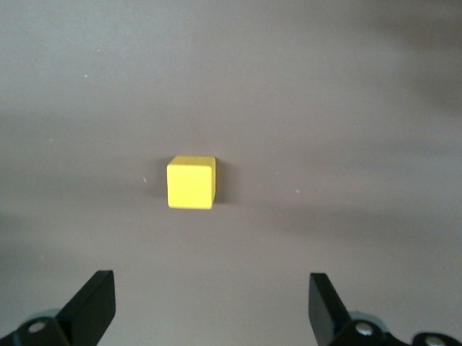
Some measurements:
lateral correction for the block: left
remaining stroke from the fingertips to the block: 0.21 meters
